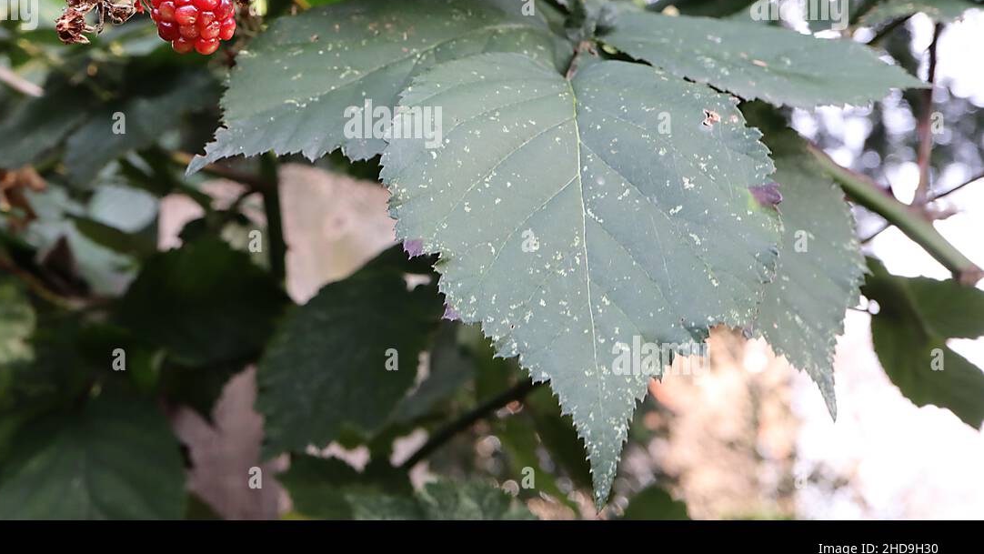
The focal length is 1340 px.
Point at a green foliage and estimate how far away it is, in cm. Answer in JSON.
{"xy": [587, 220], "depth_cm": 23.1}
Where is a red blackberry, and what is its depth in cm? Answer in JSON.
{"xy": [193, 10], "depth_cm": 23.7}
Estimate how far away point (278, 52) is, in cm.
27.6
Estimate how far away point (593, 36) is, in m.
0.296
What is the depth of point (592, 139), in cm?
24.4
